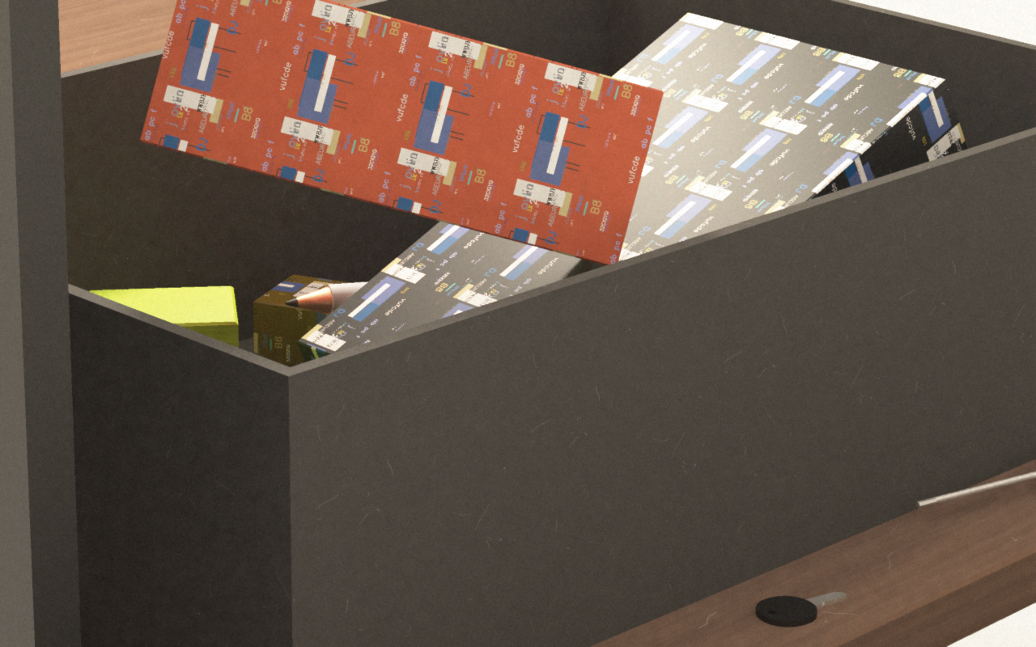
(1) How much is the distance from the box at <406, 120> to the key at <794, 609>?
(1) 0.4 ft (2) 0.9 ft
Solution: (2)
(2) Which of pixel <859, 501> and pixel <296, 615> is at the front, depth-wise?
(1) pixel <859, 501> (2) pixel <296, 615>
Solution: (2)
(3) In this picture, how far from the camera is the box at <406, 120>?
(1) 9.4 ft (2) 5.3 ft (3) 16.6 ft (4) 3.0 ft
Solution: (2)
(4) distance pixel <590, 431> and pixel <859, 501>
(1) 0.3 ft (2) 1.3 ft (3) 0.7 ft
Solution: (3)
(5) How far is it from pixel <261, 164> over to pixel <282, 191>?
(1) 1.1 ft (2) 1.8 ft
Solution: (1)
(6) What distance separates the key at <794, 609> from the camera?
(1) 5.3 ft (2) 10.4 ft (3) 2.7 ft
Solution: (1)
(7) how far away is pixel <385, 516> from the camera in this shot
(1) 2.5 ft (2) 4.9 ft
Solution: (2)
